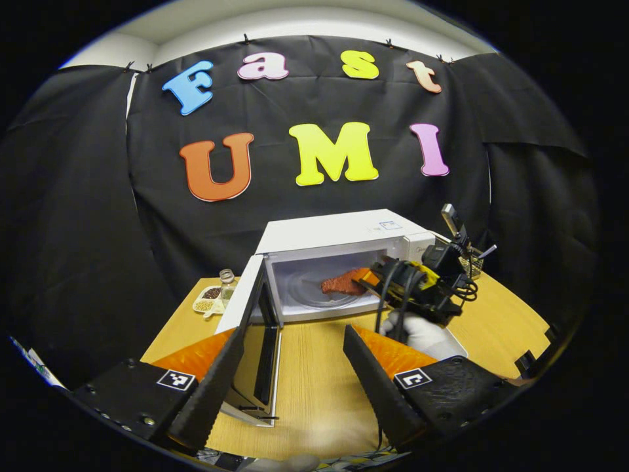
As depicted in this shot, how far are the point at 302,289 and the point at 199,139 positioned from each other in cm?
73.8

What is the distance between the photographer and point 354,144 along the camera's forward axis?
2.519 ft

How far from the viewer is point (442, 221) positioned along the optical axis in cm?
88.4

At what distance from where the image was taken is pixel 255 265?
365 millimetres

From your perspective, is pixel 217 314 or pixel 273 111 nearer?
pixel 217 314

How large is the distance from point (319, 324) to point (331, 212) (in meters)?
0.494

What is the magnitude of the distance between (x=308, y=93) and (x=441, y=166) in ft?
2.282

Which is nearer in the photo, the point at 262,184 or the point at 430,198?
the point at 262,184

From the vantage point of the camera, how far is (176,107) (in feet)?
1.897

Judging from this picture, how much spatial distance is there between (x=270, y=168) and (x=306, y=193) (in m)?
0.180

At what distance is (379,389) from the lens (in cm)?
7.2

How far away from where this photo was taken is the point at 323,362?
0.364 metres

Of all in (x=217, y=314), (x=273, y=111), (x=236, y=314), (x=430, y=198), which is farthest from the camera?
(x=430, y=198)

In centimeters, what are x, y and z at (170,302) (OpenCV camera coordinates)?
(-63.8, 33.8, 72.6)

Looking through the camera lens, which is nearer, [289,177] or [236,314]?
[236,314]

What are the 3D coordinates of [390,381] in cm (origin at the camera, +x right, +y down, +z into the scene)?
(3.8, 7.7, 7.1)

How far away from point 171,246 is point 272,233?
1.721 feet

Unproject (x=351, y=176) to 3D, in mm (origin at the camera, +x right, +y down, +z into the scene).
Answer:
(151, -268, 798)

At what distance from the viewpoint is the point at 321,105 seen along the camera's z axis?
2.305 feet

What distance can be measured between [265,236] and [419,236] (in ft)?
1.171

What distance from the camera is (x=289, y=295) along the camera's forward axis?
1.822 feet

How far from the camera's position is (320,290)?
57.0cm

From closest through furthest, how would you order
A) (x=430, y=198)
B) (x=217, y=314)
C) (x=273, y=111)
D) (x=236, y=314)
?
(x=236, y=314) < (x=217, y=314) < (x=273, y=111) < (x=430, y=198)
